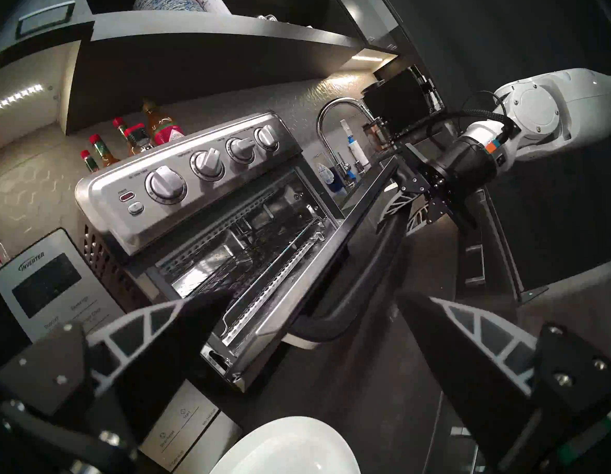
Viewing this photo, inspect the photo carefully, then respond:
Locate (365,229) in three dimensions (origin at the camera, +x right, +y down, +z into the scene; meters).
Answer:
(0.143, -0.018, 0.594)

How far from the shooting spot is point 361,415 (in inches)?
8.95

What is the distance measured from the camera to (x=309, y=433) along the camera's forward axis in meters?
0.21

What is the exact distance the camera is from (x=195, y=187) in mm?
333

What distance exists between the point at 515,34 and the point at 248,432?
129.7 centimetres

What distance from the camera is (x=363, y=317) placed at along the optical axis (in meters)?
0.35

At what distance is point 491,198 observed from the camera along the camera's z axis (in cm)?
93.9

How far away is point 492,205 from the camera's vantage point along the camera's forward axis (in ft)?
3.00

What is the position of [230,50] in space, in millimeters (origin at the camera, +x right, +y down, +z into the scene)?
(-219, -534, 652)

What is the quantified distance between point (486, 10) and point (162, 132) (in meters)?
1.12

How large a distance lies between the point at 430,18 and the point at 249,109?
0.78 meters

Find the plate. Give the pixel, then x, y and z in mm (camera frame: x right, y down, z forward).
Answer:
(287, 450), at (-18, 205, 220)

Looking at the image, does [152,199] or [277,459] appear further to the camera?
[152,199]

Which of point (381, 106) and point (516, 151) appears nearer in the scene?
point (516, 151)

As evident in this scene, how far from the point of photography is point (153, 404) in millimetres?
64

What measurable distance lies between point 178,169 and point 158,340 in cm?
30.5

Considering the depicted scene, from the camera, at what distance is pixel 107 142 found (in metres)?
0.58

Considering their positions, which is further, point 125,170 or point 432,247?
point 432,247
